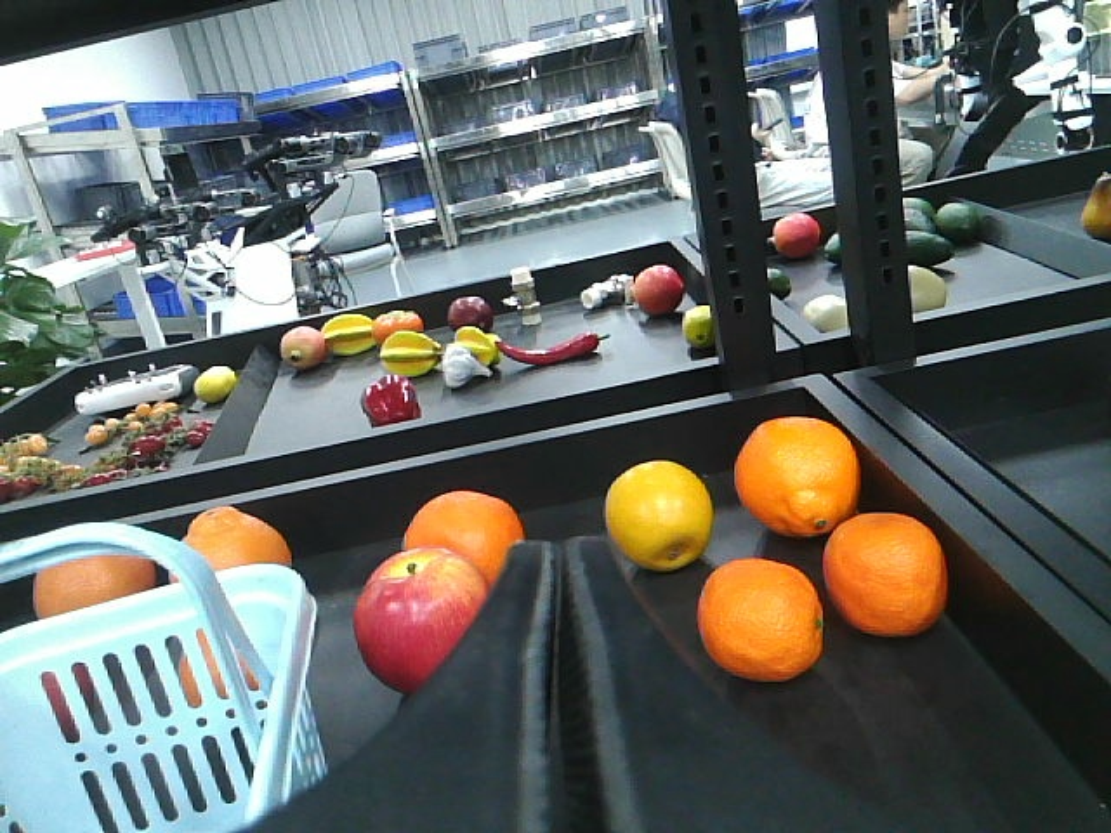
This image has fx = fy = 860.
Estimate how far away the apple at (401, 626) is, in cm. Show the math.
Actual span ~ 9.5 cm
Edges: (370, 671), (454, 552)
Apparent span = sqrt((454 - 370)**2 + (671 - 552)**2) = 146 px
Distance = focal length * actual span / apparent span = 860 * 9.5 / 146 = 56.0 cm
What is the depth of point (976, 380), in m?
0.791
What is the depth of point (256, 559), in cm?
73.1
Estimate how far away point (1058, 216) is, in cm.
144.5
